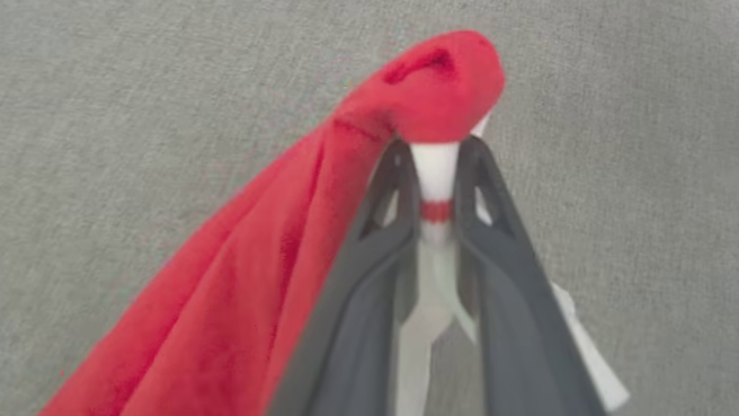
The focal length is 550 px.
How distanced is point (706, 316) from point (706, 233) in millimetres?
36

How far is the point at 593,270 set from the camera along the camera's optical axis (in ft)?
0.748

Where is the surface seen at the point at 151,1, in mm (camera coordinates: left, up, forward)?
(108, 102, 277)

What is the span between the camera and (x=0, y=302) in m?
0.238

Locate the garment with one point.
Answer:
(190,379)

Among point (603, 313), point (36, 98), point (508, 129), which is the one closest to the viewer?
point (603, 313)

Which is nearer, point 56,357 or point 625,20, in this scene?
point 56,357

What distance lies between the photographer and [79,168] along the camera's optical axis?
9.90 inches

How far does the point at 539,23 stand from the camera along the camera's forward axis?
262mm

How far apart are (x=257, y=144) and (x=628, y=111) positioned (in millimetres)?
173

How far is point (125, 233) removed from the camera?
0.240 m

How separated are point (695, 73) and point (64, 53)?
309mm

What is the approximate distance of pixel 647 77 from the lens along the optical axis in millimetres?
253

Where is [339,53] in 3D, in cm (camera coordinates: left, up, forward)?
(1.5, 7.3, 25.9)

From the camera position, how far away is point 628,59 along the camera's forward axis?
255 mm

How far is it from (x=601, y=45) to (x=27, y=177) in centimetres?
26.8

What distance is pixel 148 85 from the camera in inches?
10.27

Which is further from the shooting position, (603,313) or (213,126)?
(213,126)
